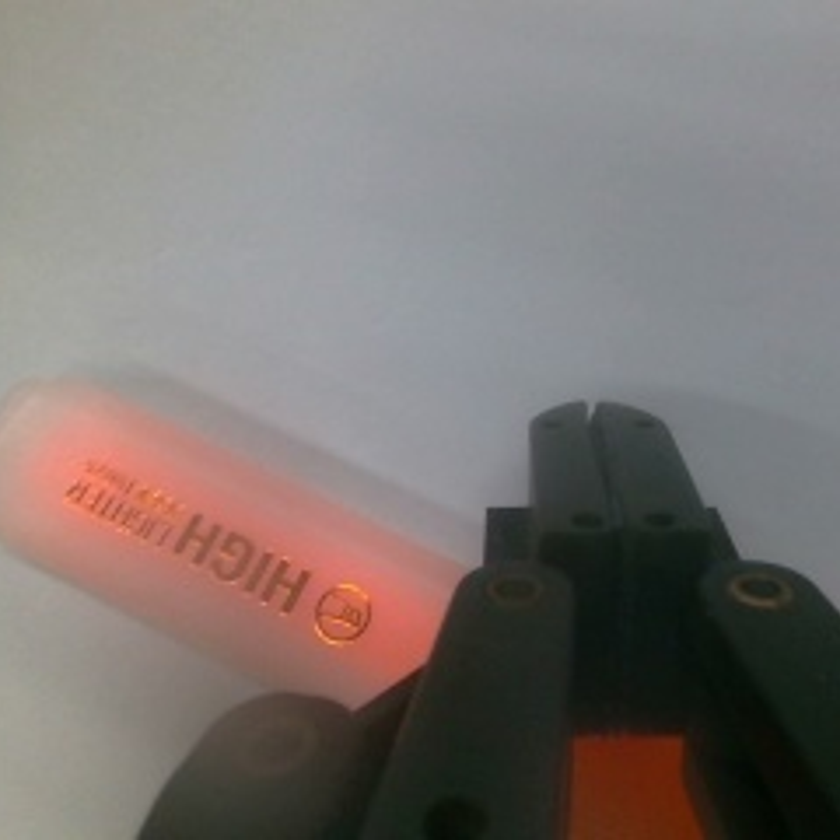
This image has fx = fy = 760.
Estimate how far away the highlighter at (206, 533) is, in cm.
11.3
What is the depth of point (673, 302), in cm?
12.4
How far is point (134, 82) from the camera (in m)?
0.14
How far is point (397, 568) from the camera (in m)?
0.11
